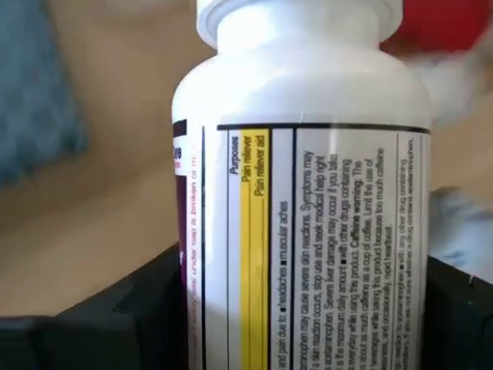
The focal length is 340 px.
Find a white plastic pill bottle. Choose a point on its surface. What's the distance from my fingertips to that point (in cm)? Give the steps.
Where the fingertips would meet: at (289, 249), depth ≈ 11.0 cm
White plastic pill bottle: at (302, 109), depth ≈ 6.5 cm
Ahead = object depth - fingertip depth = 6.5 - 11.0 = -4.5 cm
Right of the fingertips ≈ -0.2 cm
Down from the fingertips ≈ -3.5 cm
Straight-line distance = √(ahead² + right² + down²) = √((-4.5)² + (-0.2)² + (-3.5)²) = 5.7 cm
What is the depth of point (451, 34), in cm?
21.4
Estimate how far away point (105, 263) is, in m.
0.231
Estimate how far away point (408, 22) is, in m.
0.214
